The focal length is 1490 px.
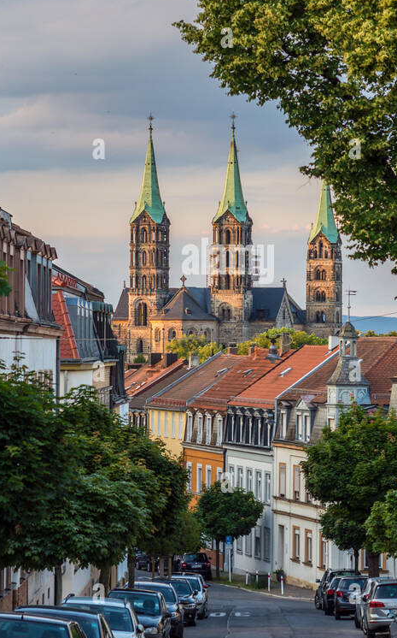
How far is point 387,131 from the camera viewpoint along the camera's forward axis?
18.1 metres

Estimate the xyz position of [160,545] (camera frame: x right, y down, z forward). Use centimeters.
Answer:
(-144, 849, 5602)

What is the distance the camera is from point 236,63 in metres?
18.6

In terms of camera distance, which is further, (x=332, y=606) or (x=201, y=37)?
(x=332, y=606)

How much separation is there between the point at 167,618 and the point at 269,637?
24.5ft

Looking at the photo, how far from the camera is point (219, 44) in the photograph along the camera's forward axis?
62.5 feet

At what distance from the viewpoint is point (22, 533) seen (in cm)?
1676

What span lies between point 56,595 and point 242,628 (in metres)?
13.4

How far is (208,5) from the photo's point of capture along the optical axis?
1897 centimetres

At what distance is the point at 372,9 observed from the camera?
17871mm

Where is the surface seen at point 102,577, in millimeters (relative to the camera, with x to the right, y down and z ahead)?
(-2825, 7568, 43691)

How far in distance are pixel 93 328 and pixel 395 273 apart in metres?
41.9

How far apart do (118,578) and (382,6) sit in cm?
5957

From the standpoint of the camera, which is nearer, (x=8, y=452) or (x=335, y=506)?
(x=8, y=452)

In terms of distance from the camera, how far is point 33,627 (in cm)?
1765

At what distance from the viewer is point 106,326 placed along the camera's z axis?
207 ft

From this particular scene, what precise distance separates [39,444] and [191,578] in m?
36.7

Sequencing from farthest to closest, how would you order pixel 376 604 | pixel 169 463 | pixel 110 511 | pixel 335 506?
pixel 335 506, pixel 169 463, pixel 376 604, pixel 110 511

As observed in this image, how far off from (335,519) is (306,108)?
1631 inches

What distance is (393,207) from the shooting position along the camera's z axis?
56.7ft

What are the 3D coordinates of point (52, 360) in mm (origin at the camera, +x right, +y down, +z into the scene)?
(-4560, 1292, 46525)

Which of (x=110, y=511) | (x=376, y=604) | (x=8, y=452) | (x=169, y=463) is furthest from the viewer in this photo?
(x=169, y=463)

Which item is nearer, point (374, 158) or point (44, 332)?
point (374, 158)
